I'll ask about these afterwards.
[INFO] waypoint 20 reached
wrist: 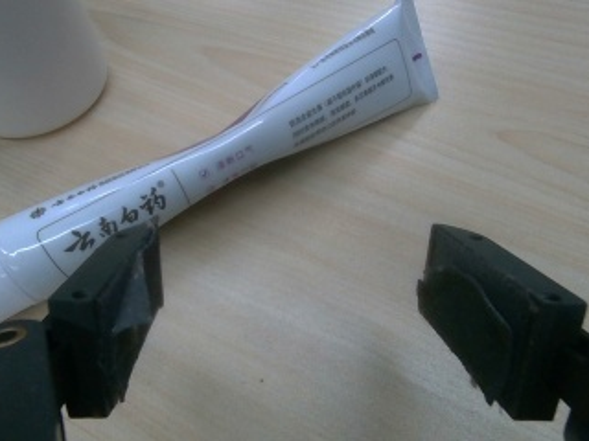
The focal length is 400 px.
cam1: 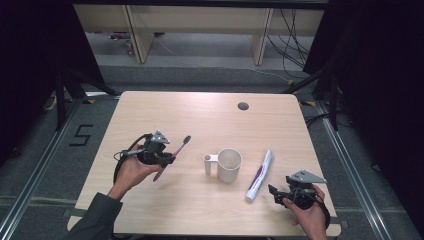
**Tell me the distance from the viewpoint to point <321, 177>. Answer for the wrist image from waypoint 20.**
roughly 16 centimeters

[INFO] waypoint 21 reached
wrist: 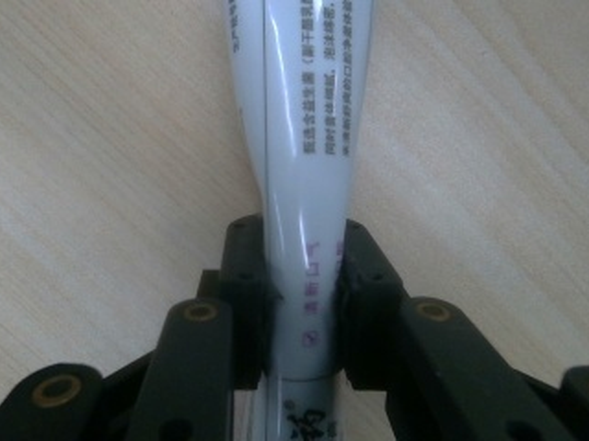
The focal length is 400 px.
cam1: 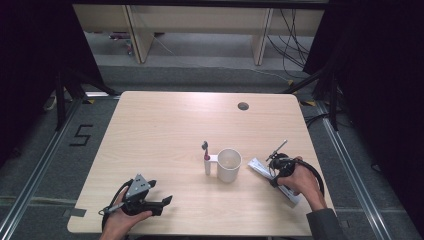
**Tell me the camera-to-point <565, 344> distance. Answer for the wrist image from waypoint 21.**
roughly 13 centimeters

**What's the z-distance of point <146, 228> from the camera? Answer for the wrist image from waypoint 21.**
roughly 11 centimeters

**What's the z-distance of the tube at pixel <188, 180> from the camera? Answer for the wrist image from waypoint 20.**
roughly 13 centimeters

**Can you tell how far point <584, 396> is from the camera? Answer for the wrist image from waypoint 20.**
roughly 7 centimeters

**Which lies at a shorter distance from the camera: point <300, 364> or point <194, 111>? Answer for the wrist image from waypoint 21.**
point <300, 364>

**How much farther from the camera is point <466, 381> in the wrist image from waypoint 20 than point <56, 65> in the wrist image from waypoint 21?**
2 centimeters

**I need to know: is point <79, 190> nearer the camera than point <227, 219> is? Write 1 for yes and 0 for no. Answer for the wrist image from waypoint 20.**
1

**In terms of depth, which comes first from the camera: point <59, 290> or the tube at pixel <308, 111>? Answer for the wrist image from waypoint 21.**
the tube at pixel <308, 111>

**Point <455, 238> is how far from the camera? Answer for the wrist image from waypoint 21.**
roughly 12 centimeters

